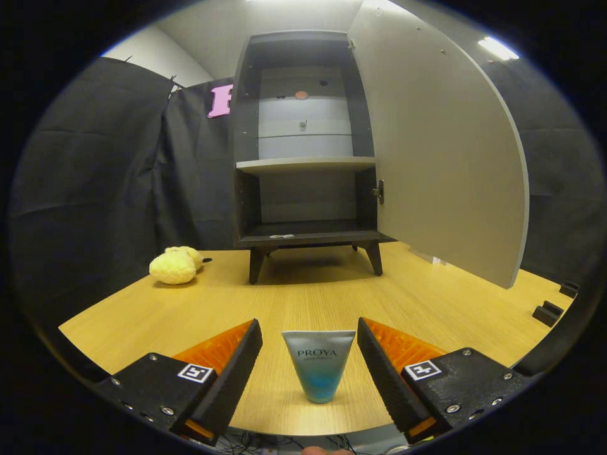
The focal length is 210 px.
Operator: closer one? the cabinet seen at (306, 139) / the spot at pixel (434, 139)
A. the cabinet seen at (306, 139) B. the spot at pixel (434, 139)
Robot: B
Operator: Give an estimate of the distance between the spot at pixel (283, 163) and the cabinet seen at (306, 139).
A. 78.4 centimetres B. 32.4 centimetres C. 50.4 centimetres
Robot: B
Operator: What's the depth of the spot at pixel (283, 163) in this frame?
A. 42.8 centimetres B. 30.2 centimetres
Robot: A
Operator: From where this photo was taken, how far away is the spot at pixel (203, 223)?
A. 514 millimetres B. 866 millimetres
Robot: B
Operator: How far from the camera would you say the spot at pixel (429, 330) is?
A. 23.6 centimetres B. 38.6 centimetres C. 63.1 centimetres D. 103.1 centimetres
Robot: A
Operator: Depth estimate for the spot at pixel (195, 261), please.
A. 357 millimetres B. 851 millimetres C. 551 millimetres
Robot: C
